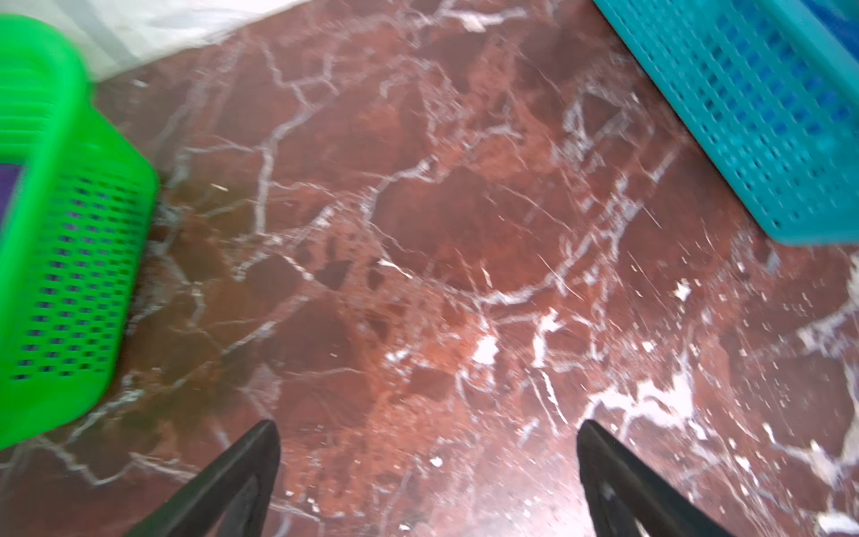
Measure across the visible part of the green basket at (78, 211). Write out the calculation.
Real span ≈ 21.6 cm
Opposite edges: (78, 55), (78, 416)
Span in pixels = 416 - 55 = 361 px
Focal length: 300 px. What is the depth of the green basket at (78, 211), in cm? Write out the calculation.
Depth = focal length × real span / span in pixels = 300 × 21.6 / 361 = 18.0 cm
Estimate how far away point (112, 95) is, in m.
0.29
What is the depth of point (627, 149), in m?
0.26
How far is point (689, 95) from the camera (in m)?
0.24
